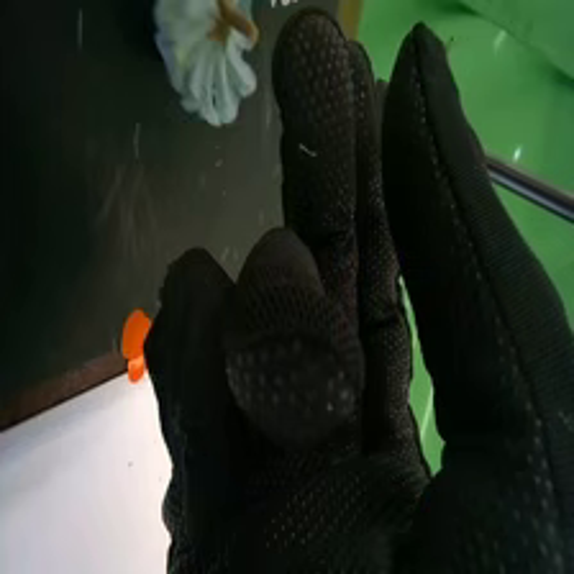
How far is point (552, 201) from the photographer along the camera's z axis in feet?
1.20

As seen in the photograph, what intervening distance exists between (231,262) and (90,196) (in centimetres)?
10.1

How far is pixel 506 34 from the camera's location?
1.09 metres

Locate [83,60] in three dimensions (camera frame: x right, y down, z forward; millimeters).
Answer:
(-61, -38, 85)

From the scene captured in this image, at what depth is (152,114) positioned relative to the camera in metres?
0.11

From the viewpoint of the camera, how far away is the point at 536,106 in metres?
1.09

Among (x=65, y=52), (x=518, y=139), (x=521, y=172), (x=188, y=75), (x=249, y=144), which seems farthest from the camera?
(x=518, y=139)

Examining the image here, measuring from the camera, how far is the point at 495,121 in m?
1.12

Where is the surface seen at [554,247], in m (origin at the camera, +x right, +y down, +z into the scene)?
(0.962, -0.077, 1.041)

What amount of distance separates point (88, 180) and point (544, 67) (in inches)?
58.51

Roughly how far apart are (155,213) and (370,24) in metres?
1.27

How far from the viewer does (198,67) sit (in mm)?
121

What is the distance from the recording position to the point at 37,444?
3.96 inches

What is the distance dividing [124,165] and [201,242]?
0.05 m

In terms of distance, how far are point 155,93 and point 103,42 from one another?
22 millimetres

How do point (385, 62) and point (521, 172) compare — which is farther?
point (385, 62)

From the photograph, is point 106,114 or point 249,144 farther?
point 249,144

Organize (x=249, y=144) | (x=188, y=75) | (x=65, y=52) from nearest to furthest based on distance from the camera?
(x=65, y=52) → (x=188, y=75) → (x=249, y=144)

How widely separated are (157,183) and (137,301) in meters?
0.03

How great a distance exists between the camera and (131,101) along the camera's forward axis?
0.336 feet

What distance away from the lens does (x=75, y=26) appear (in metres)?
0.08

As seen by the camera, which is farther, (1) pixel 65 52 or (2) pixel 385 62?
(2) pixel 385 62

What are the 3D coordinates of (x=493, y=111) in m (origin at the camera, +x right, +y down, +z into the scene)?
(0.792, -0.380, 1.117)
